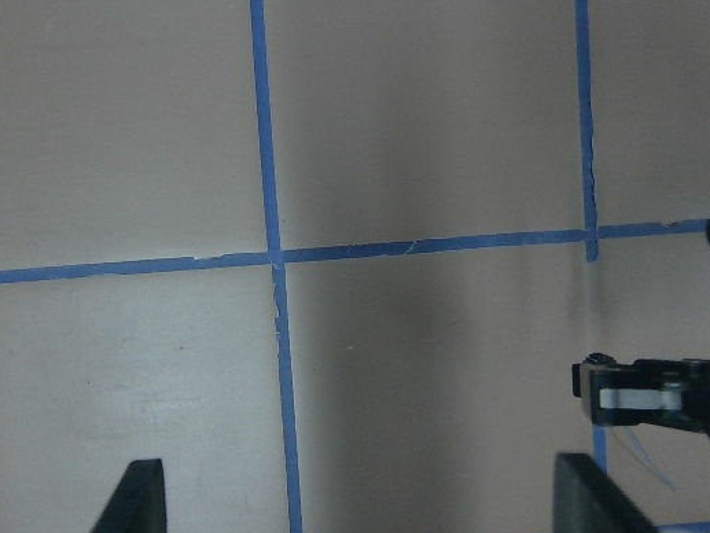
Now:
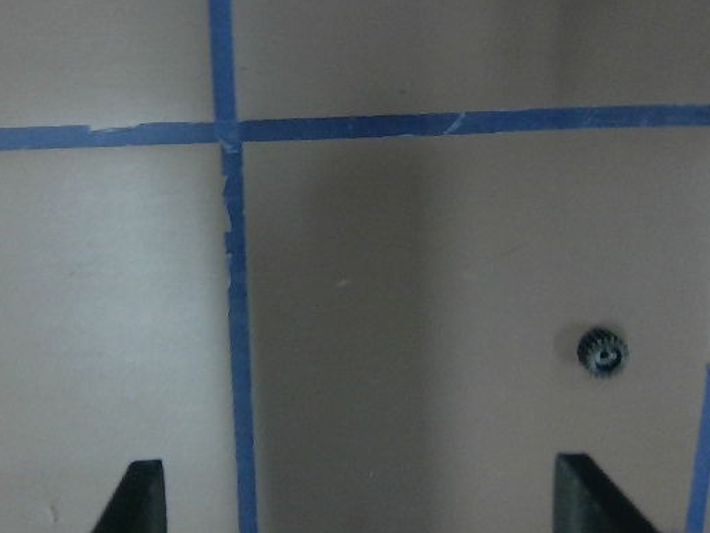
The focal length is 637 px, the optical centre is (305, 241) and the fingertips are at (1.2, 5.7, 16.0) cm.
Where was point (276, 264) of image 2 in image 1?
[308, 337]
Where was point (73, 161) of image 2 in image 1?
[180, 278]
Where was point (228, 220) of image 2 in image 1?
[277, 310]
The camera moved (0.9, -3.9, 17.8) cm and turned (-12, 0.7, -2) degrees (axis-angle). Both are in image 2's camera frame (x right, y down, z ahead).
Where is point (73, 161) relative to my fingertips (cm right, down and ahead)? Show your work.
Match in image 1: (180, 278)
Lens distortion: small
Without the rotation = (180, 278) rotated by (12, -0.7, 2) degrees = (172, 139)
Parallax in x = 172 - 73 = 99 px
Pixels from centre = 172 - 305 = -133 px
Depth = (focal length * move right - pixels from centre * move ahead) / parallax = (637 * 0.9 - (-133) * 17.8) / 99 = (573.3 - (-2367.4)) / 99 = 2940.7 / 99 = 29.7 cm
Right of the camera = (x - centre x) * depth / focal length = (73 - 305) * 29.7 / 637 = -10.8 cm
Down from the camera = (y - centre y) * depth / focal length = (161 - 241) * 29.7 / 637 = -3.7 cm
From the fingertips = (right, down, depth) - fingertips = (-10.8, -3.7, 29.7) - (1.2, 5.7, 16.0) = (-12.0, -9.4, 13.7) cm
If I closed now, would that point be between the fingertips? no
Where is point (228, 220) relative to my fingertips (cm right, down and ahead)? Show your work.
Match in image 1: (277, 310)
Lens distortion: small
Without the rotation = (277, 310) rotated by (12, -0.7, 2) degrees = (269, 175)
Parallax in y = 175 - 220 = -45 px
Pixels from centre = 175 - 241 = -66 px
Depth = (focal length * move down - pixels from centre * move ahead) / parallax = (637 * (-3.9) - (-66) * 17.8) / (-45) = (-2484.3 - (-1174.8)) / (-45) = -1309.5 / (-45) = 29.1 cm
Right of the camera = (x - centre x) * depth / focal length = (228 - 305) * 29.1 / 637 = -3.5 cm
Down from the camera = (y - centre y) * depth / focal length = (220 - 241) * 29.1 / 637 = -1.0 cm
From the fingertips = (right, down, depth) - fingertips = (-3.5, -1.0, 29.1) - (1.2, 5.7, 16.0) = (-4.7, -6.7, 13.1) cm
If I closed now, would that point be between the fingertips? no
